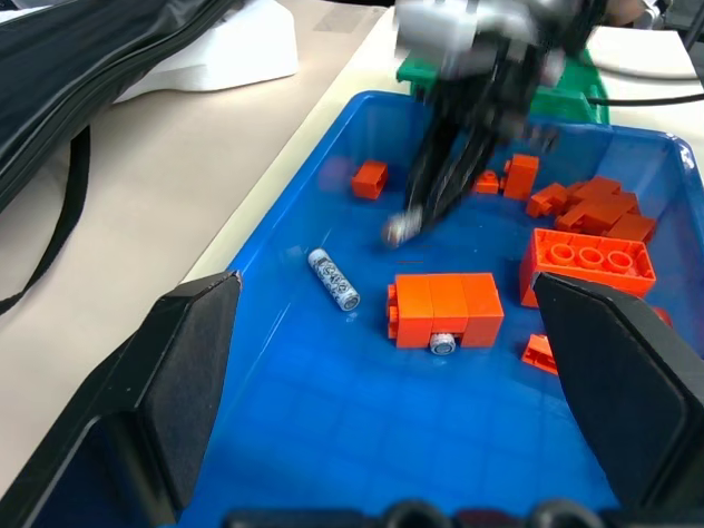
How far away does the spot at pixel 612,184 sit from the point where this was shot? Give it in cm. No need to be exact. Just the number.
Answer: 30
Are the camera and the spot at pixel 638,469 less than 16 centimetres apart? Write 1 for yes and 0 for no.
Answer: 1
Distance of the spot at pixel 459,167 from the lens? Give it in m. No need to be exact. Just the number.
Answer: 0.26
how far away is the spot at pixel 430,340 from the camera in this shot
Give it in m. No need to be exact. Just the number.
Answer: 0.24
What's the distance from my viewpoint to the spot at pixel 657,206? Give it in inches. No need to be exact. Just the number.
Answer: 11
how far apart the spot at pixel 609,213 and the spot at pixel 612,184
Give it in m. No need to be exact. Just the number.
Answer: 0.03
